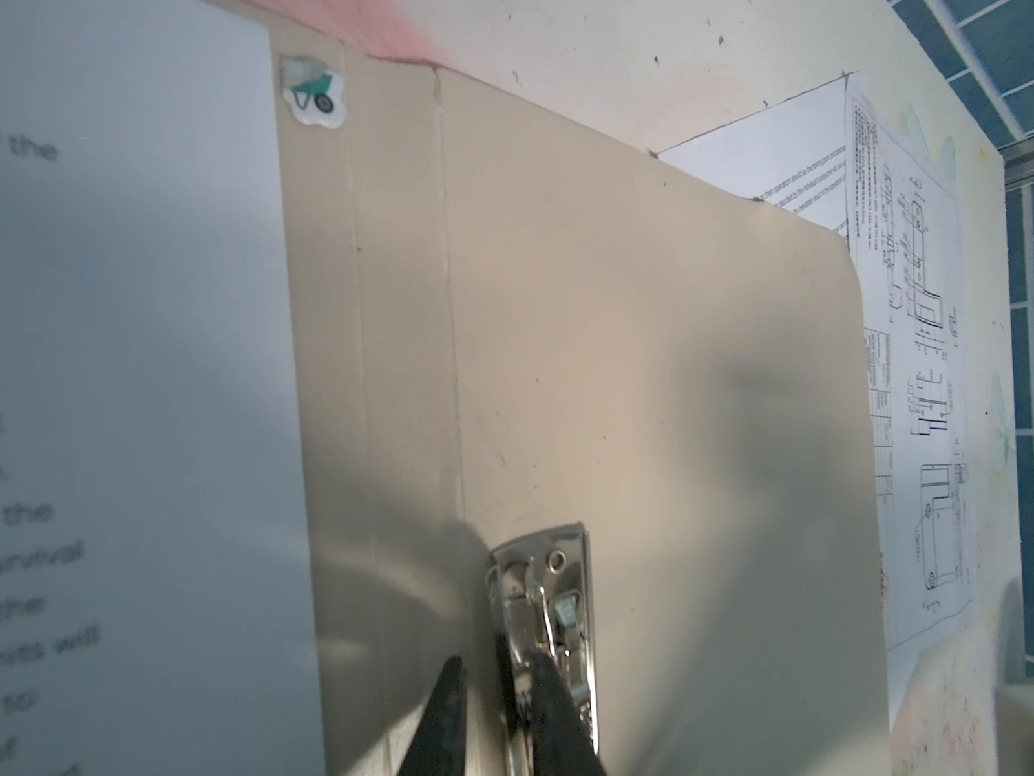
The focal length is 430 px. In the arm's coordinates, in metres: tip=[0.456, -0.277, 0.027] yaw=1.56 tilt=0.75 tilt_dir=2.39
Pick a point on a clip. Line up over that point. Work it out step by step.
Clip: at (555, 605)
Going straight down, the gripper lands at: (470, 654)
Gap right in the image ≈ 0.023 m
Gap up in the image ≈ 0.008 m
Image right, in the arm's axes = (cos(yaw), sin(yaw)) = (cos(1.56), sin(1.56)) = (0.011, 1.000)
Image up, in the arm's axes = (-sin(yaw), cos(yaw)) = (-1.000, 0.011)
Move = gap right × image right + gap up × image up = 0.023 × (0.011, 1.000) + 0.008 × (-1.000, 0.011) = (-0.008, 0.023) m
New position = tip + move = (0.456, -0.277) + (-0.008, 0.023) = (0.448, -0.254) m
Distance to move = √((-0.008)² + 0.023²) = 0.024 m
Lined up already (within 0.02 m)? 0.024 ≥ 0.02, so no
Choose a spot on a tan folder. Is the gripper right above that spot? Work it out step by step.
Tan folder: at (629, 337)
Going straight down, the gripper lands at: (470, 654)
Gap right in the image ≈ 0.052 m
Gap up in the image ≈ 0.077 m
Image right, in the arm's axes = (cos(yaw), sin(yaw)) = (cos(1.56), sin(1.56)) = (0.011, 1.000)
Image up, in the arm's axes = (-sin(yaw), cos(yaw)) = (-1.000, 0.011)
Move = gap right × image right + gap up × image up = 0.052 × (0.011, 1.000) + 0.077 × (-1.000, 0.011) = (-0.076, 0.053) m
New position = tip + move = (0.456, -0.277) + (-0.076, 0.053) = (0.380, -0.224) m
Distance to move = √((-0.076)² + 0.053²) = 0.093 m
Lined up (within 0.02 m)? 0.093 ≥ 0.02, so no
